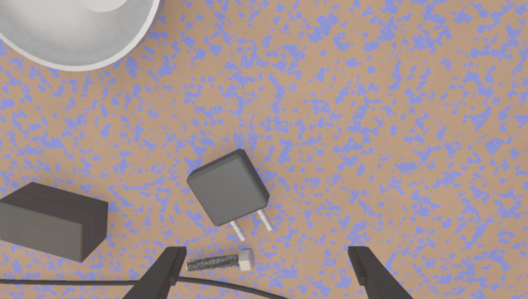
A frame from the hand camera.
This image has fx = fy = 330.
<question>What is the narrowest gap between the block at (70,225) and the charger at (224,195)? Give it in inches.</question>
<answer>2.5 inches</answer>
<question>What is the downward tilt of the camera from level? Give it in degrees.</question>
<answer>69 deg</answer>
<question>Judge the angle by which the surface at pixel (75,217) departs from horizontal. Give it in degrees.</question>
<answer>90 deg</answer>
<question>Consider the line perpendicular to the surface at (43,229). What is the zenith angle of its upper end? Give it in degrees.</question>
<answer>0 deg</answer>
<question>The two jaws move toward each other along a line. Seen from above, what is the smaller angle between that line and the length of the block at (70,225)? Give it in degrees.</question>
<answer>13 deg</answer>
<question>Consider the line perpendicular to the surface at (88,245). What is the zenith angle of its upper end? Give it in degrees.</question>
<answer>90 deg</answer>
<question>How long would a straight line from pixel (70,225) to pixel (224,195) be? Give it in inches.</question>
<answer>3.6 inches</answer>
